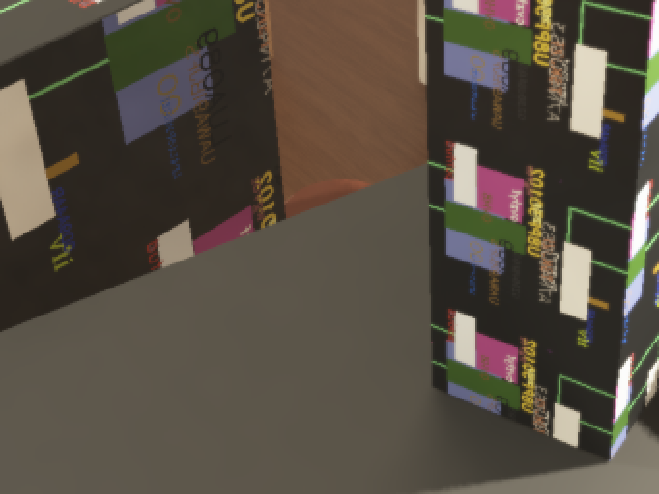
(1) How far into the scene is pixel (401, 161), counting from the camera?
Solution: 2.183 metres
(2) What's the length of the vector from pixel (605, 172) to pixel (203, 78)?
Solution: 0.284 metres
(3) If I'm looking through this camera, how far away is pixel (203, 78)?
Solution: 0.545 metres
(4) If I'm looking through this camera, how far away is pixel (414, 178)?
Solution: 0.465 metres
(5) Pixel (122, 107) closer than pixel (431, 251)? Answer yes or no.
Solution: no
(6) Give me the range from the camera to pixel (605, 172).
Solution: 0.294 metres
